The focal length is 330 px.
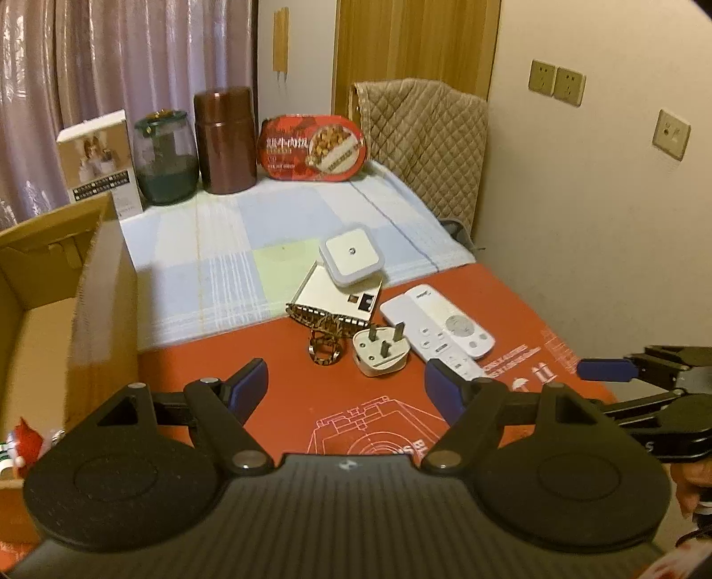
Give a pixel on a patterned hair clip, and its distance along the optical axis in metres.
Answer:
[323, 324], 0.324 metres

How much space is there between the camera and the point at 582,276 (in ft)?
2.38

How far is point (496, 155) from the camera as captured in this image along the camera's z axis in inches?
34.68

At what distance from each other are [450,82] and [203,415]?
3.056 ft

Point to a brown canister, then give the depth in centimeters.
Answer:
(227,140), 52.0 centimeters

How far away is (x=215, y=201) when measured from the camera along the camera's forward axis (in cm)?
55.0

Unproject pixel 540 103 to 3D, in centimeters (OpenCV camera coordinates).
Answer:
(51.0, -47.5, 68.0)

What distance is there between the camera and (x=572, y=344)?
2.593 ft

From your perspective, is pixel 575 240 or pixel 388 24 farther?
pixel 575 240

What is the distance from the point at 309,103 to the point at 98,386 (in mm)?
819

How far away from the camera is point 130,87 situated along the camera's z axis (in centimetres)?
97.2

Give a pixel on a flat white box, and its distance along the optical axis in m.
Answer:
(338, 298), 0.379 m

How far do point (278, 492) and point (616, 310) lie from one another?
0.91m

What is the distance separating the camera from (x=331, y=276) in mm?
377

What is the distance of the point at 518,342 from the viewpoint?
33.8cm

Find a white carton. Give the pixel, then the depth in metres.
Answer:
[100, 162], 0.412 metres

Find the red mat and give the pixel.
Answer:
(276, 392)

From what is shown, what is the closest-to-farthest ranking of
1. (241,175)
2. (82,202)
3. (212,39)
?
(82,202) → (241,175) → (212,39)

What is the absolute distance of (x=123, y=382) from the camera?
0.22 meters

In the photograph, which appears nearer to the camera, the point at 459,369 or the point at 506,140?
the point at 459,369

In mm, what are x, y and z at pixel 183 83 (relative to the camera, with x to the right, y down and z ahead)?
(-674, -818, 1062)

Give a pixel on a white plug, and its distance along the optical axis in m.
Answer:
[381,352], 0.297 m

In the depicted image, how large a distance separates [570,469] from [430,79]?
88.2 cm
